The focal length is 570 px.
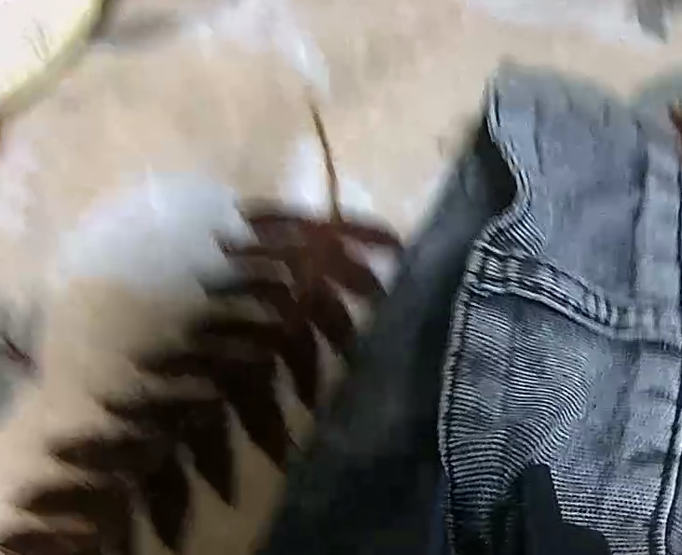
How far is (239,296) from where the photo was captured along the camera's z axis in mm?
169

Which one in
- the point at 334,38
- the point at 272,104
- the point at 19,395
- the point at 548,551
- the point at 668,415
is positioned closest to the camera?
the point at 548,551

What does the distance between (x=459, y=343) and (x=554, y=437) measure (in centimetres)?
3.2

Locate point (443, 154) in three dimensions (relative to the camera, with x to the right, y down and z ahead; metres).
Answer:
(0.035, -0.044, 0.199)

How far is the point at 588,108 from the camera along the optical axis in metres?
0.180

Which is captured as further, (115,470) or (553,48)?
(553,48)

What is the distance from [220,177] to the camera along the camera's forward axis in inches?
6.71

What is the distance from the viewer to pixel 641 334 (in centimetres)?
13.1

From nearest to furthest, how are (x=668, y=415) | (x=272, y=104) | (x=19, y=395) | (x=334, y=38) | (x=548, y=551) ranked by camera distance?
(x=548, y=551)
(x=668, y=415)
(x=19, y=395)
(x=272, y=104)
(x=334, y=38)

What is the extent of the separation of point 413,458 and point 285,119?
120mm

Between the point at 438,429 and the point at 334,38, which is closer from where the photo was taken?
the point at 438,429

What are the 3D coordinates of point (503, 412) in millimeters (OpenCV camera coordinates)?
(37, 31, 127)

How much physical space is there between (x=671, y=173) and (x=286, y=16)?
14.8 cm

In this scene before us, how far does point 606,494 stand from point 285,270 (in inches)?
4.41

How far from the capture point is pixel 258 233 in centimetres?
18.0

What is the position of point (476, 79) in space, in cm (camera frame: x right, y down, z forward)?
(5.2, -8.2, 22.2)

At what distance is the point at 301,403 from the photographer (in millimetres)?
156

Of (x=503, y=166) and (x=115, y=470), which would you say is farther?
(x=503, y=166)

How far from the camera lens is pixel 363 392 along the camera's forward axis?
145mm

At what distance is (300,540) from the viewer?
0.421 feet

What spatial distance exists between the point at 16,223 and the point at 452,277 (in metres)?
0.170

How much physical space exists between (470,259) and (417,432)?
47 millimetres

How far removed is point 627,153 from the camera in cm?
16.5
